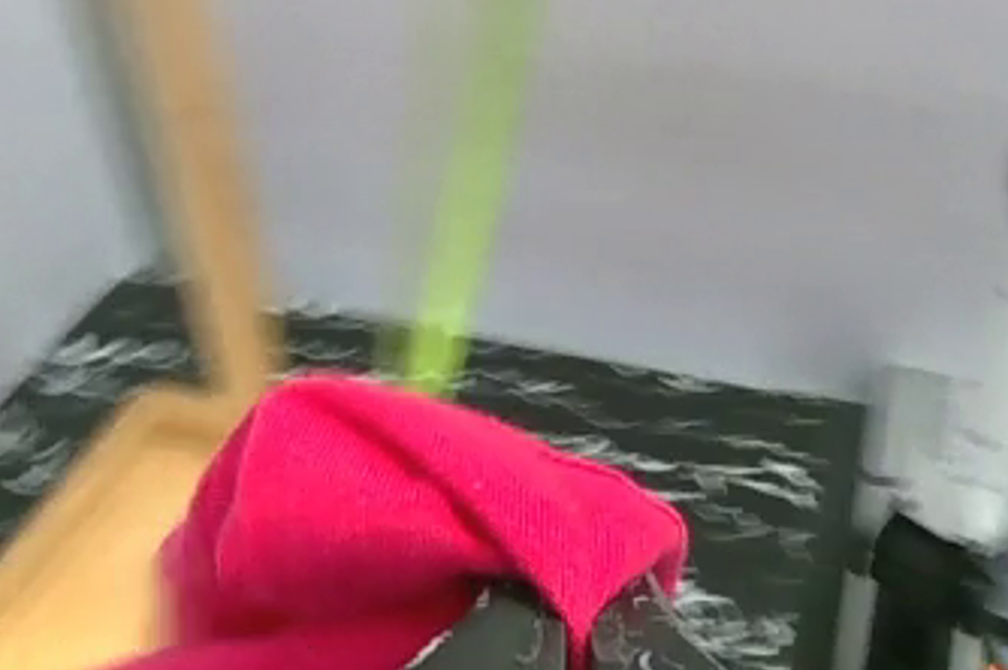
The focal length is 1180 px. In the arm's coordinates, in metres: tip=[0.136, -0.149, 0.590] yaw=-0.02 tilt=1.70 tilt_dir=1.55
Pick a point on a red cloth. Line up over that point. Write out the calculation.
Red cloth: at (360, 508)
Where the gripper would land: below the picture
Gap right in the picture ≈ -0.026 m
Gap up in the picture ≈ -0.007 m, ignoring height (the point only appears above the landing spot because of the viewpoint)
Picture right, in the arm's axes = (cos(yaw), sin(yaw)) = (cos(-0.02), sin(-0.02)) = (1.000, -0.020)
Picture up, in the arm's axes = (-sin(yaw), cos(yaw)) = (0.020, 1.000)
Move = gap right × picture right + gap up × picture up = -0.026 × (1.000, -0.020) + (-0.007) × (0.020, 1.000) = (-0.026, -0.006) m
Goal = tip + move = (0.136, -0.149) + (-0.026, -0.006) = (0.110, -0.155) m
Length of the move = √((-0.026)² + (-0.006)²) = 0.027 m
Lined up before moving (within 0.02 m)? 0.027 ≥ 0.02, so no
